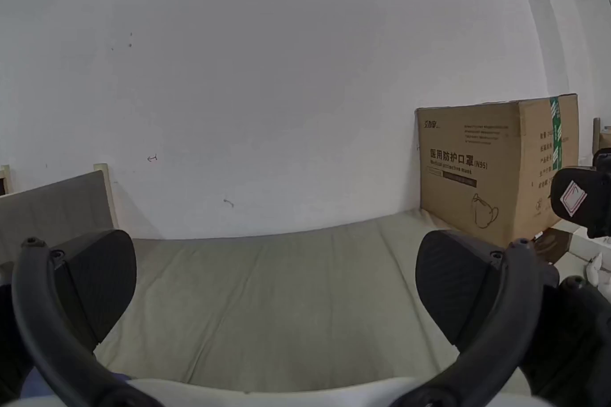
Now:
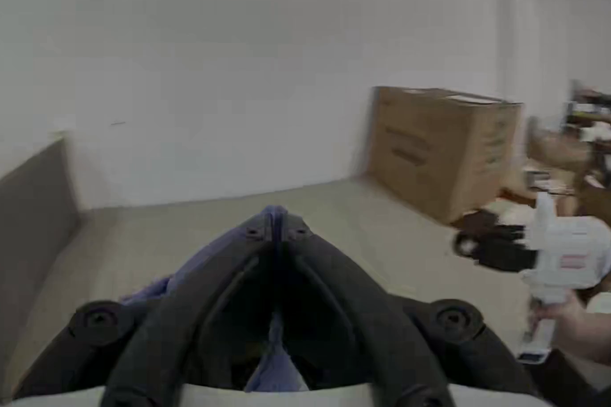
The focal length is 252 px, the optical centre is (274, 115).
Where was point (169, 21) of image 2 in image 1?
[199, 62]
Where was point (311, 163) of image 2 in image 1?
[354, 199]
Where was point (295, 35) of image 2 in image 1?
[323, 64]
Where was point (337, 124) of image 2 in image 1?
[380, 154]
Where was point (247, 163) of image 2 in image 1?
[283, 199]
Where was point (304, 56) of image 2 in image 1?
[335, 85]
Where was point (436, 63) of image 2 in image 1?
[482, 75]
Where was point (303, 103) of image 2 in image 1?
[339, 133]
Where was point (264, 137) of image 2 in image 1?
[299, 171]
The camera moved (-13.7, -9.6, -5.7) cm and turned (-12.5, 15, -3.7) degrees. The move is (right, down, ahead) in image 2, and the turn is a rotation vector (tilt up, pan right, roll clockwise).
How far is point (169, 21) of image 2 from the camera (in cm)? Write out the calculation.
Same point in image 1: (199, 62)
Lens distortion: too large to triangulate
Estimated depth ≈ 93.2 cm
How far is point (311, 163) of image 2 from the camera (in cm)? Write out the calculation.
Same point in image 1: (354, 199)
Lens distortion: too large to triangulate
Estimated depth ≈ 124.9 cm
